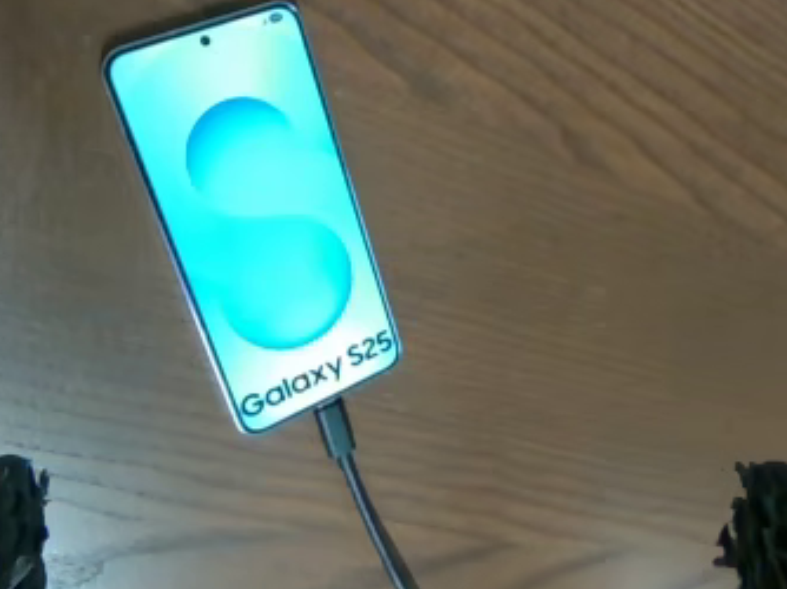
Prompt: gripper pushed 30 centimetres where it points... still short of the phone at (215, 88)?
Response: No.

